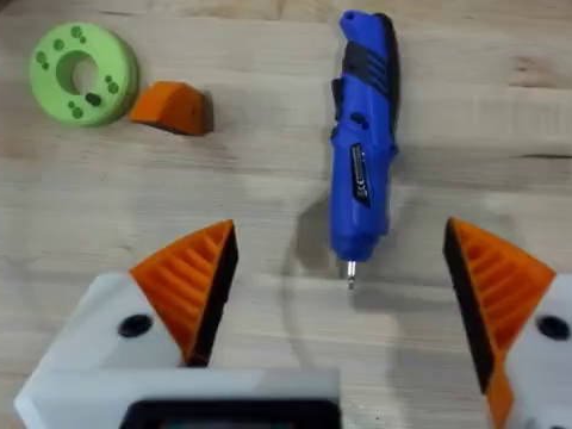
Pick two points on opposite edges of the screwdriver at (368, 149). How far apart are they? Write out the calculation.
Actual size ≈ 5.2 cm
Edges: (332, 149), (395, 150)
Apparent size = √((395 - 332)² + (150 - 149)²) = 63 px
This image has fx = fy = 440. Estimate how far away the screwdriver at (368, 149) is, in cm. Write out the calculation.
Depth = focal length × actual size / apparent size = 440 × 5.2 / 63 = 36.3 cm
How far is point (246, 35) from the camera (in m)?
0.386
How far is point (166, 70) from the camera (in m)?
0.391
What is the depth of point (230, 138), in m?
0.391
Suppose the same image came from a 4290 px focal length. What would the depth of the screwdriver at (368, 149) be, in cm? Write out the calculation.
Depth = focal length × actual size / apparent size = 4290 × 5.2 / 63 = 354.1 cm
